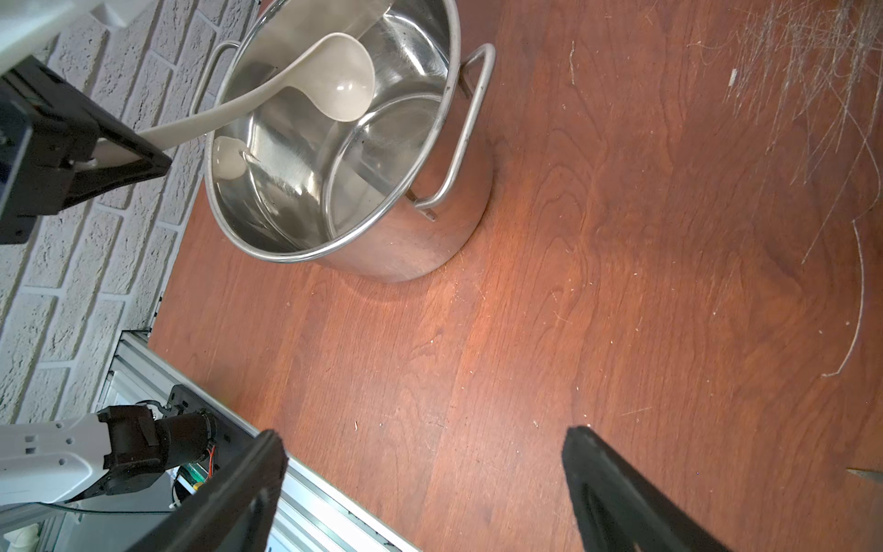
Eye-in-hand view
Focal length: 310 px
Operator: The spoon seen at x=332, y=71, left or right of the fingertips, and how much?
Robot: The horizontal offset in the image from the tool tip to the spoon seen at x=332, y=71 is 115 mm to the left.
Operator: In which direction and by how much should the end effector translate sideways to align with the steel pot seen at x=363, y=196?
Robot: To be in line with the steel pot seen at x=363, y=196, the fingertips should slide 90 mm to the left.
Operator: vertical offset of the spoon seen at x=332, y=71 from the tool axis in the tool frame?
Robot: In the end effector's frame, the vertical correction needed to align with the spoon seen at x=332, y=71 is 121 mm up.
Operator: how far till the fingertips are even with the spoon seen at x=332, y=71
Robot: The gripper's remaining advance to be level with the spoon seen at x=332, y=71 is 363 mm.
